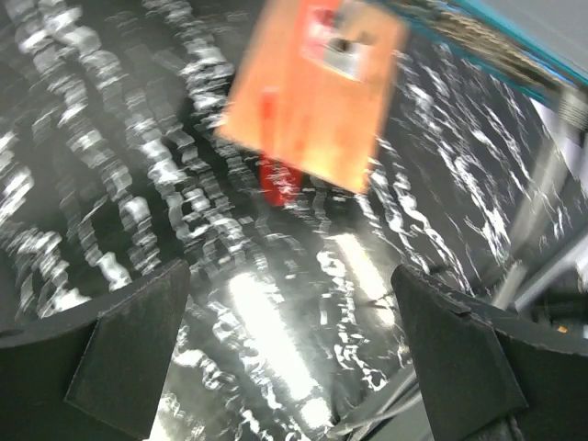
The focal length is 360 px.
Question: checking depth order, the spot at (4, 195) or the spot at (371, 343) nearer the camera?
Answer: It's the spot at (4, 195).

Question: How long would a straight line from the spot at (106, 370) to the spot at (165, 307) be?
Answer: Roughly 0.038 m in a straight line.

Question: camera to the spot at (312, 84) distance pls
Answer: Roughly 0.536 m from the viewpoint.

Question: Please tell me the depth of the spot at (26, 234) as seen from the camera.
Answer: Maybe 0.391 m.

